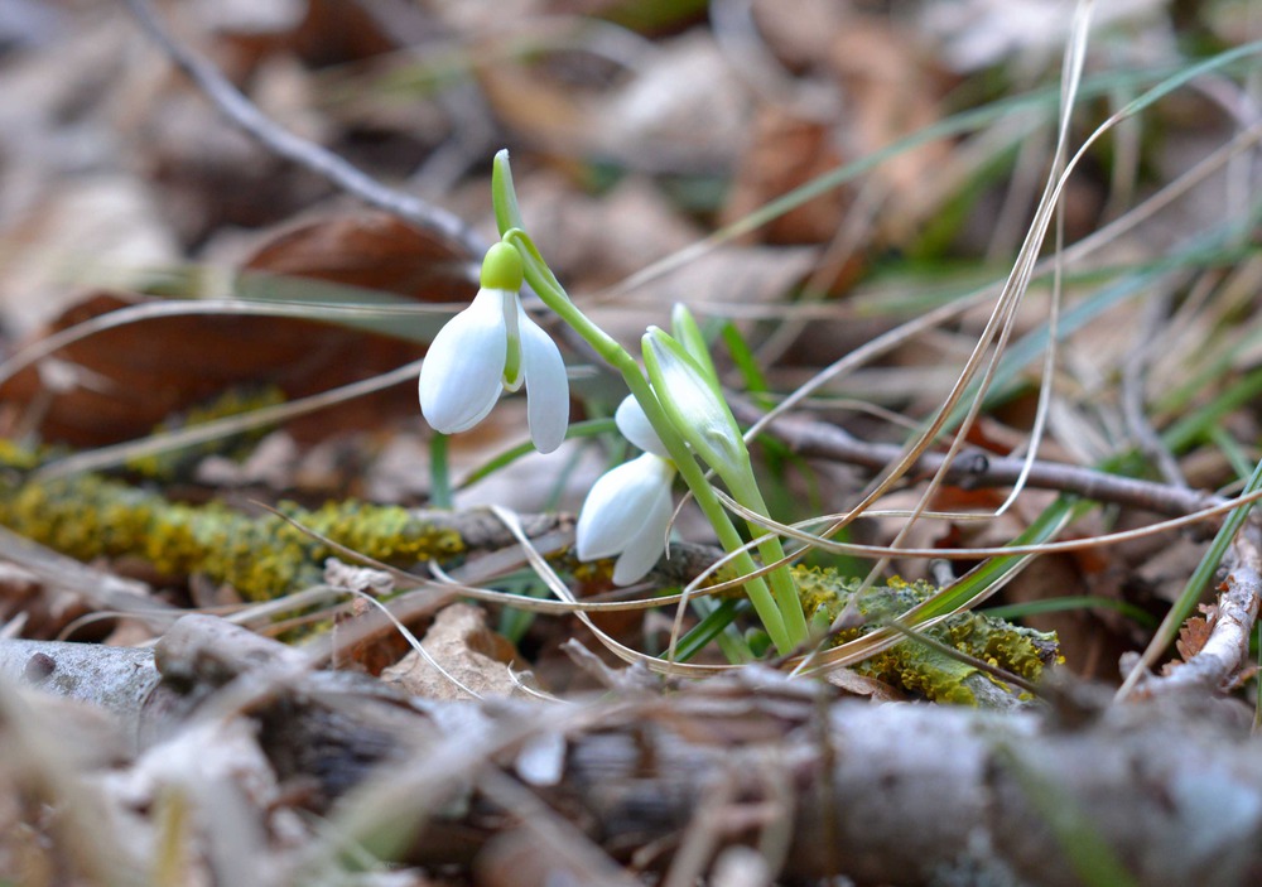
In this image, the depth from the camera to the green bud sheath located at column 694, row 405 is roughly 194 mm.
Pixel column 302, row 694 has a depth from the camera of 170 mm.
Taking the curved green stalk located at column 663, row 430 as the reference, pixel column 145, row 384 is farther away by 126 mm.
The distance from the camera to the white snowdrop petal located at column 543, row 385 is 195 mm.
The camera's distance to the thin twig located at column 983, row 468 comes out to 241 mm.
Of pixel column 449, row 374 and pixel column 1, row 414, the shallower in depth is pixel column 449, row 374.
